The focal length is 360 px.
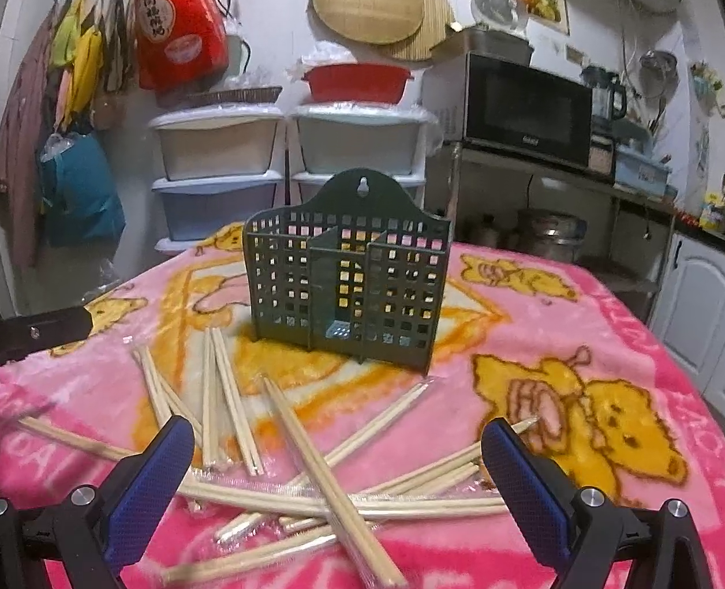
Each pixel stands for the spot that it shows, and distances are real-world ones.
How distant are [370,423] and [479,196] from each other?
1.235 m

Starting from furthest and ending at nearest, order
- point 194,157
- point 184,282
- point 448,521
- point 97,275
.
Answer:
point 97,275
point 194,157
point 184,282
point 448,521

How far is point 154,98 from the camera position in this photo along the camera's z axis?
2.893ft

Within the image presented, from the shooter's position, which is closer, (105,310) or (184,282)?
(105,310)

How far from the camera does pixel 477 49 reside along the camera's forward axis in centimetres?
76.7

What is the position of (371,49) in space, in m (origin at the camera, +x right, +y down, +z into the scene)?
(0.045, -0.831, 0.989)

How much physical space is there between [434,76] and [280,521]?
119.3 centimetres

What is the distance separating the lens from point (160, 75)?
750 millimetres

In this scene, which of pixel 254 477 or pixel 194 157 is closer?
pixel 254 477

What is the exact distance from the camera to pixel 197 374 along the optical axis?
0.276m

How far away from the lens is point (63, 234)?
84.0 centimetres

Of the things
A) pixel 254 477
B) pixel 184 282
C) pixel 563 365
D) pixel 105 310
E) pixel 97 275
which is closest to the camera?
pixel 254 477

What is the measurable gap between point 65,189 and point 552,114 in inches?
54.20

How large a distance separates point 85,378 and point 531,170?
41.09 inches

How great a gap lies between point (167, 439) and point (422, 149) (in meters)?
0.910

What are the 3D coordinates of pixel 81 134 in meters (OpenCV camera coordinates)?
(-0.848, -0.526, 0.754)

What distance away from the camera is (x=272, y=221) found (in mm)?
336

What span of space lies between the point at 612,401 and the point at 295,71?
3.338 ft

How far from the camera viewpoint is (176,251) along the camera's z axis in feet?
2.637

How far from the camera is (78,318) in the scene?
0.136 m

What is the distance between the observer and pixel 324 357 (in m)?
0.313

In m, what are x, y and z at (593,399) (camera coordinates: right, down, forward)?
(0.215, 0.091, 0.266)

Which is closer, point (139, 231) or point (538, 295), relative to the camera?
point (538, 295)
